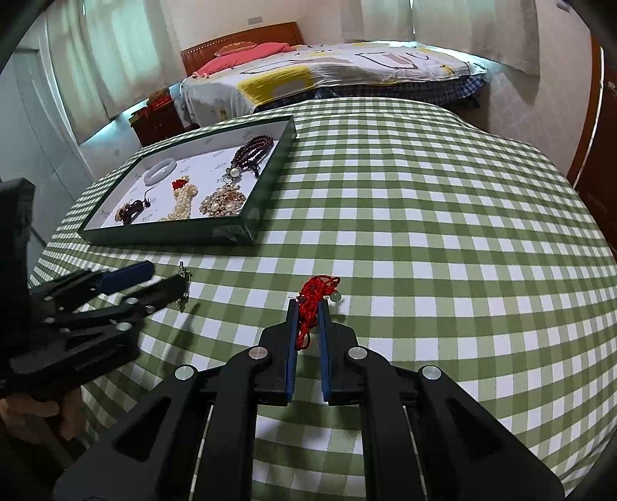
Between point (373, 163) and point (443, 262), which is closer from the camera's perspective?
point (443, 262)

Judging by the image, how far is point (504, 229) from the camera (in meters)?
0.163

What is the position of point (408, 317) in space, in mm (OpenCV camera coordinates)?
(63, 44, 137)

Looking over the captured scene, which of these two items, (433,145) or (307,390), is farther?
(433,145)

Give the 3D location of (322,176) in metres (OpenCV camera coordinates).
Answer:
(0.014, -0.077, 0.248)

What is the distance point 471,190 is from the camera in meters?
0.201

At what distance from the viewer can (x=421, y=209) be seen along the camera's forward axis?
7.63 inches

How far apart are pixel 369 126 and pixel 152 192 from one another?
35.1 centimetres

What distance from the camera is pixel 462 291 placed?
0.457ft

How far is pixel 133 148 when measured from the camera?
1891 mm

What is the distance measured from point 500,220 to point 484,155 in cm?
13.8

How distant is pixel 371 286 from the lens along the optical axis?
0.157 metres

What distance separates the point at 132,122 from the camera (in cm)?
148.7

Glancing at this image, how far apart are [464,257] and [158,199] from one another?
0.372m

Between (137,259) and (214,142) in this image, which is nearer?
(137,259)

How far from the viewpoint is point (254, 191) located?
190 mm

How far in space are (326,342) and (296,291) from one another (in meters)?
0.083
